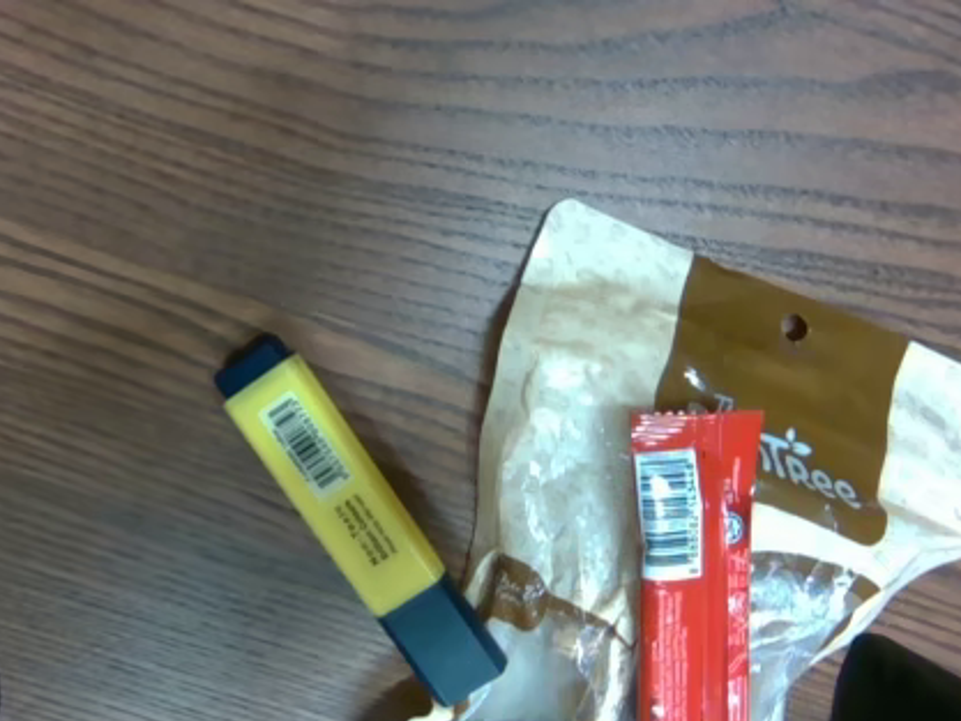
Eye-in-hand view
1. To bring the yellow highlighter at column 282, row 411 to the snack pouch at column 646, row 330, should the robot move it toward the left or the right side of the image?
right
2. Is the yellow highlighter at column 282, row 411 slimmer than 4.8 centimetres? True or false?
True.
